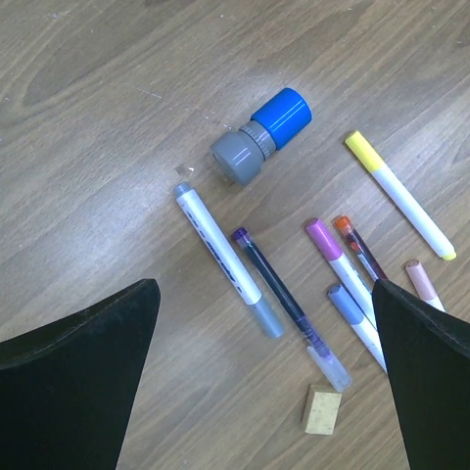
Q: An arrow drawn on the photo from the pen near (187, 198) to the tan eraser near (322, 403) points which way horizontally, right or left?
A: right
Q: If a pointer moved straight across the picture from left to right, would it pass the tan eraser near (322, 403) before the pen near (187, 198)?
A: no
